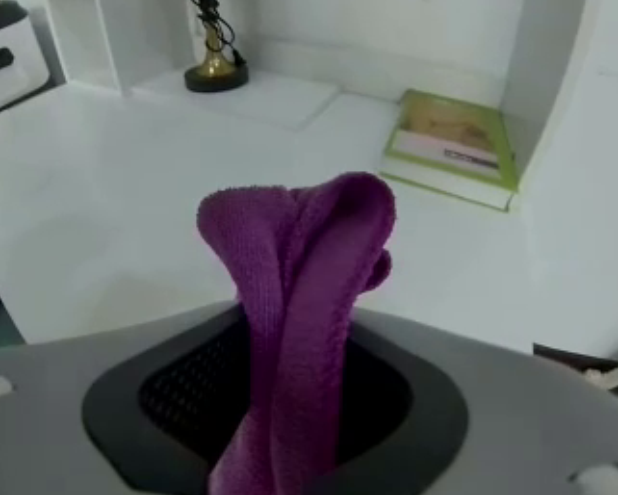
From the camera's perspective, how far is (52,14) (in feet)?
1.290

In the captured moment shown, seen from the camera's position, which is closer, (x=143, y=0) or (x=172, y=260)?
(x=172, y=260)

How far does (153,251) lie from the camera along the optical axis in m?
0.260

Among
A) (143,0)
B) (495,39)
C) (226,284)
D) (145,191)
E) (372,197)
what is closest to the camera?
(372,197)

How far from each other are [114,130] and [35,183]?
15.8 cm

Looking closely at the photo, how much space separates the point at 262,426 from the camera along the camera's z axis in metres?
0.095

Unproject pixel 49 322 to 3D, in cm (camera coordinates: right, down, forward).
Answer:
(-21.4, 7.9, 20.2)

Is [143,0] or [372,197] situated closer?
[372,197]

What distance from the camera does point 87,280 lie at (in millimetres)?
232

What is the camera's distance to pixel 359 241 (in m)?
0.098

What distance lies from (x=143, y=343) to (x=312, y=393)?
49 mm

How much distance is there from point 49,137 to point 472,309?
25.65 inches

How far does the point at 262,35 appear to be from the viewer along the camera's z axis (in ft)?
1.635

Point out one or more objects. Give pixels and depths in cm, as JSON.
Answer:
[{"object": "cloth", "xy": [303, 234], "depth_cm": 9.7}]

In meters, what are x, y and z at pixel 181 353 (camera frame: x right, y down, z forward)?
(-0.032, 0.029, 0.074)

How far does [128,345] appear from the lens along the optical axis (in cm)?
7.4

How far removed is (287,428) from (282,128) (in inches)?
15.51

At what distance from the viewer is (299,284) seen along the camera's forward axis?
0.311 ft
